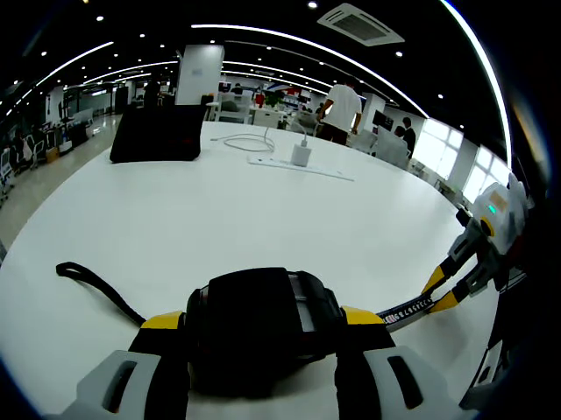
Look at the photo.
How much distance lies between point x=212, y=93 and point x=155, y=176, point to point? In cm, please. around 584.3 centimeters
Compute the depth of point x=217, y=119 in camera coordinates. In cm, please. around 257.9 centimeters
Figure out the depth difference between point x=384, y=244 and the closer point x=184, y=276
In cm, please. around 10.4 centimeters
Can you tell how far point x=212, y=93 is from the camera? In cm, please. around 444.3 centimeters
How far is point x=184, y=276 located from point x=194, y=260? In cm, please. around 2.2 centimeters
